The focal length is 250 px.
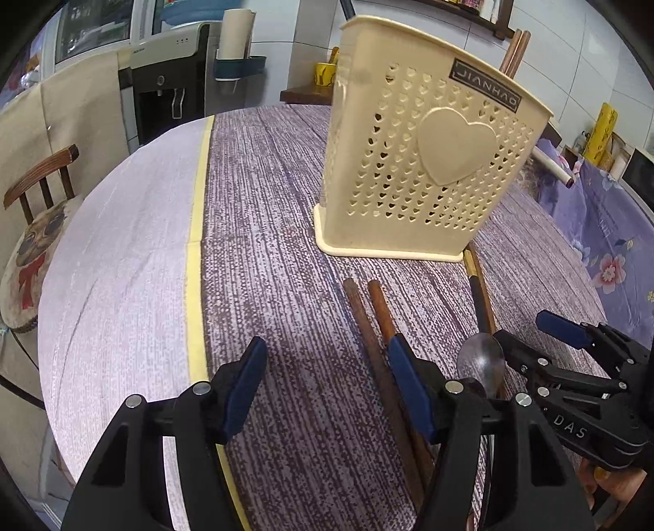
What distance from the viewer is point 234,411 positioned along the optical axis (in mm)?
71

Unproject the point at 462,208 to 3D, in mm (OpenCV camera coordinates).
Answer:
(96, -47, 156)

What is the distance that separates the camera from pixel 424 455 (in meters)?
0.097

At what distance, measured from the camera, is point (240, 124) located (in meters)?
0.342

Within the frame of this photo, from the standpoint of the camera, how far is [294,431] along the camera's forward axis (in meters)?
0.102

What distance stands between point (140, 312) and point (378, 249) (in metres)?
0.171

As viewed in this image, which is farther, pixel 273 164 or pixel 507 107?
pixel 273 164

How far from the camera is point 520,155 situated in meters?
0.116

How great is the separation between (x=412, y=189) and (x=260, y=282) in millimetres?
112

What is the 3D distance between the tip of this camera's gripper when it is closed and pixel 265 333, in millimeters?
34

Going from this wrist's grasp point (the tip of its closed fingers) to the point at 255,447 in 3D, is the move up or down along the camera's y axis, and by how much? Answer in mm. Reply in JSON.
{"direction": "down", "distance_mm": 46}

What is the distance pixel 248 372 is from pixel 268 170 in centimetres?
21.8

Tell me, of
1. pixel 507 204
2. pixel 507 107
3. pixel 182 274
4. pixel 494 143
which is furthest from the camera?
pixel 507 204

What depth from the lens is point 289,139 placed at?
1.017 ft

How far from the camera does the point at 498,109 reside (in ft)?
0.307

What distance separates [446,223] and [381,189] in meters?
0.064

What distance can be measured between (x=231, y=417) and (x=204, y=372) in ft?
0.180

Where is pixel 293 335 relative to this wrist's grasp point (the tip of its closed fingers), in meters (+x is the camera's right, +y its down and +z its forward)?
(-0.019, -0.001, 0.004)

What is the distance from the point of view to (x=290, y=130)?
0.343m

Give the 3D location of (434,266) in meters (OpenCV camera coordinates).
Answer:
(0.087, -0.007, 0.193)

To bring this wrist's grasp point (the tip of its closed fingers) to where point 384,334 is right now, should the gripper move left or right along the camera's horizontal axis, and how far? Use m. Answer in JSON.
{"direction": "right", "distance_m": 0.034}

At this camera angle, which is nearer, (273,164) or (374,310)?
(374,310)

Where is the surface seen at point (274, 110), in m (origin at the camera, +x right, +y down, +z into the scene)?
(-0.107, -0.326, 0.416)

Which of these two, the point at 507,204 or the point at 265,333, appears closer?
the point at 265,333

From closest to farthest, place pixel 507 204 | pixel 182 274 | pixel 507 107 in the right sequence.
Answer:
1. pixel 507 107
2. pixel 182 274
3. pixel 507 204

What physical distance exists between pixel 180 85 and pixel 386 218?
2.418ft

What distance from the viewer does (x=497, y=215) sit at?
28.5 centimetres
